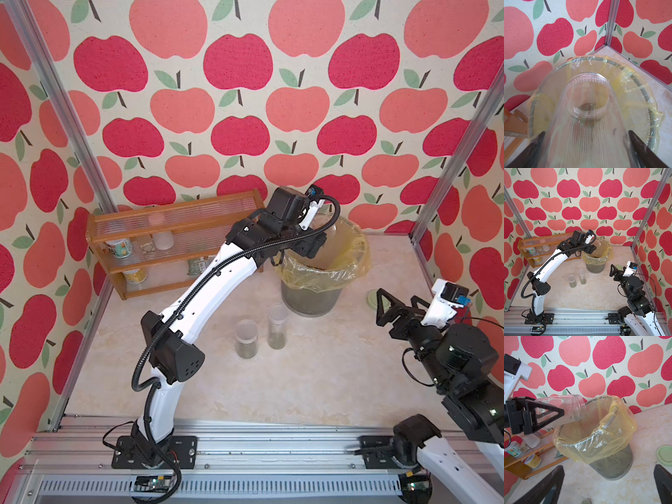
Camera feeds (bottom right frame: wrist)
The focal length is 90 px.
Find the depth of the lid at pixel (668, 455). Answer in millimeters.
322 millimeters
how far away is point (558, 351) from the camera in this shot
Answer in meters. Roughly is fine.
0.58 meters
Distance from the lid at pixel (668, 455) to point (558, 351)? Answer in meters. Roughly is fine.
0.74 meters
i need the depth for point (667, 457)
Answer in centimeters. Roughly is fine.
32 centimeters
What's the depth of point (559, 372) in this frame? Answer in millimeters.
642 millimeters
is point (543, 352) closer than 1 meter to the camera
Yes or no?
Yes
